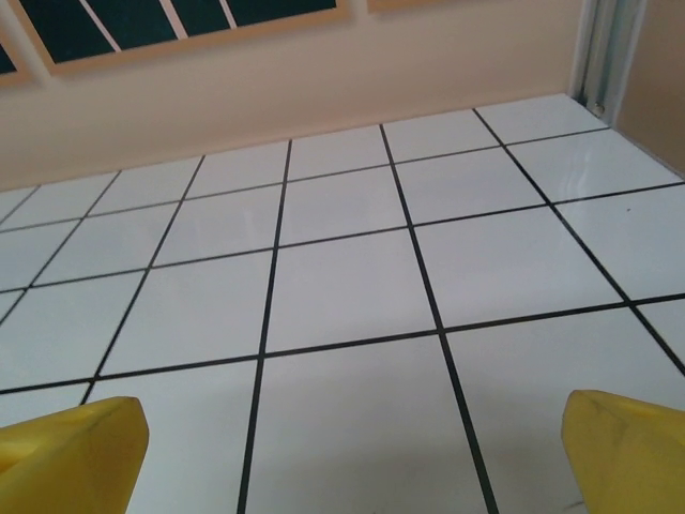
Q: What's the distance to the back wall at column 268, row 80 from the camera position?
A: I'd estimate 46.9 cm.
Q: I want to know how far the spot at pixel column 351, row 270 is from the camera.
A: The spot at pixel column 351, row 270 sits about 27.9 cm away.
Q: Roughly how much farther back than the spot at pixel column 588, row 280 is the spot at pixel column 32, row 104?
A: The spot at pixel column 32, row 104 is 23.6 cm farther back.
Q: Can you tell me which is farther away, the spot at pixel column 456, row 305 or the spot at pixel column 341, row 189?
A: My answer is the spot at pixel column 341, row 189.
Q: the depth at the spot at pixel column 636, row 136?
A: The camera is 43.7 cm from the spot at pixel column 636, row 136.
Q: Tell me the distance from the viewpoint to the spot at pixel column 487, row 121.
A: Approximately 42.0 cm.
